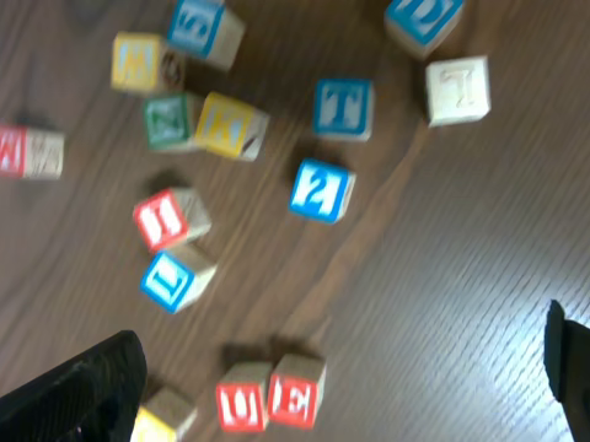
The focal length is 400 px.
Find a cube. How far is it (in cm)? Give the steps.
Position in the image: (346, 96)
Edges: (342, 139), (346, 80)
Size in pixels = √((346 - 342)² + (139 - 80)²) = 59 px
True size ≈ 3.3 cm
Distance from the camera = focal length · true size / size in pixels = 400 · 3.3 / 59 = 22.4 cm
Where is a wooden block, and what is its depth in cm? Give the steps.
Position in the image: (26, 149)
Edges: (23, 177), (27, 128)
Size in pixels = √((27 - 23)² + (177 - 128)²) = 49 px
True size ≈ 3.3 cm
Distance from the camera = focal length · true size / size in pixels = 400 · 3.3 / 49 = 26.9 cm
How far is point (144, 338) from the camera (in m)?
0.293
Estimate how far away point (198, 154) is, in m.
0.273
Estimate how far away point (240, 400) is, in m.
0.250
